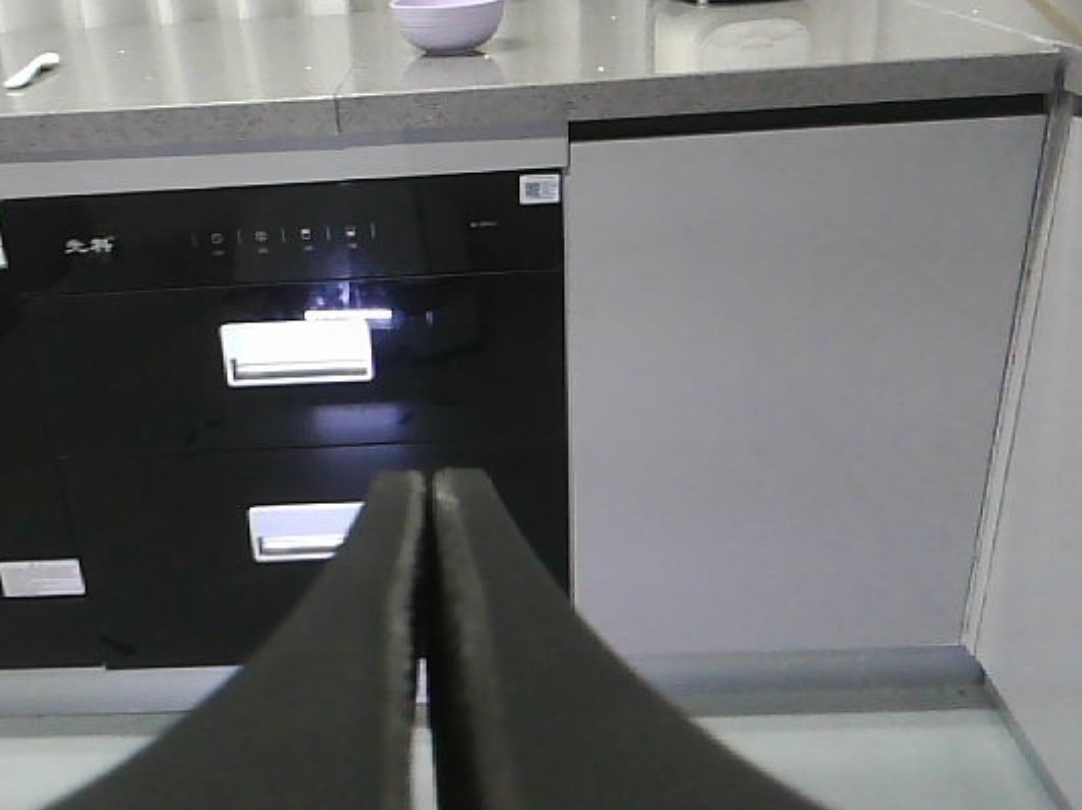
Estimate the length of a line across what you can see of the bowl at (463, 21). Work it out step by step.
Physical size ~ 11.1 cm
Opposite edges: (399, 25), (499, 20)
Apparent size = sqrt((499 - 399)**2 + (25 - 20)**2) = 100 px
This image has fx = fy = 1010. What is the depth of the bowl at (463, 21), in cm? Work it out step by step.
Distance from the camera = focal length * physical size / apparent size = 1010 * 11.1 / 100 = 112.1 cm
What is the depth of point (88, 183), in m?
1.027
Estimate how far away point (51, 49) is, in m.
1.375
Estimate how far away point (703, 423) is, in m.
1.116
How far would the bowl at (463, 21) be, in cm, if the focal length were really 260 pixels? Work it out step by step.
Distance from the camera = focal length * physical size / apparent size = 260 * 11.1 / 100 = 28.9 cm
